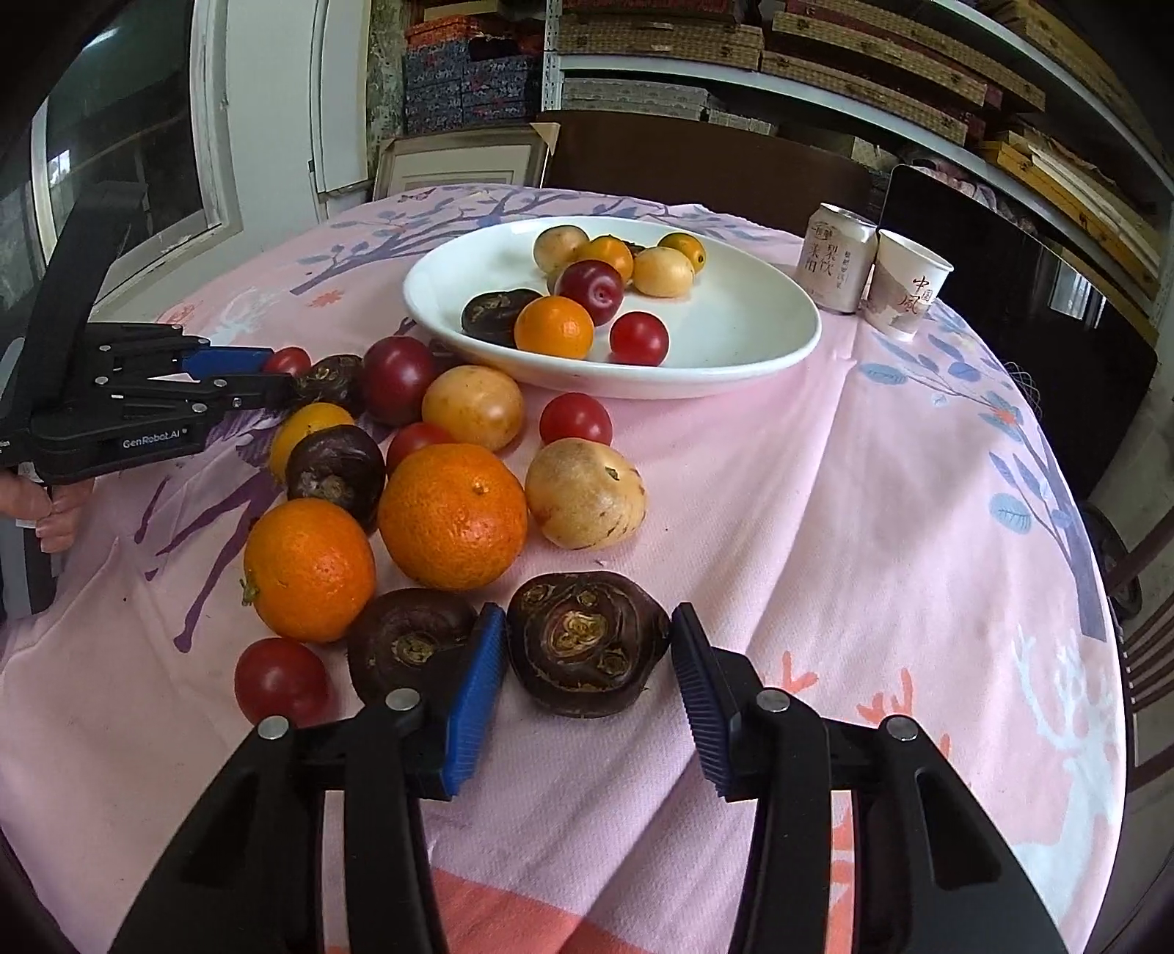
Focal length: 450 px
Query: Starting at the camera, which would the arm touch after the shorter straight move, the paper cup or the pale yellow fruit seen at (x=585, y=492)?
Result: The pale yellow fruit
Query: If the paper cup is tapped gently on its left side as the camera sees it, so it shifts a bit, are the pale yellow fruit seen at (x=585, y=492) and the paper cup further apart or closer together afterwards?
Result: Further apart
Query: From the camera's perspective, is 'to the right of the pale yellow fruit seen at (x=585, y=492)' a wrong description of where the paper cup is?
Result: No
Query: If a flash went off at the camera, which object would its light reach first, the paper cup or the pale yellow fruit seen at (x=585, y=492)?
Result: The pale yellow fruit
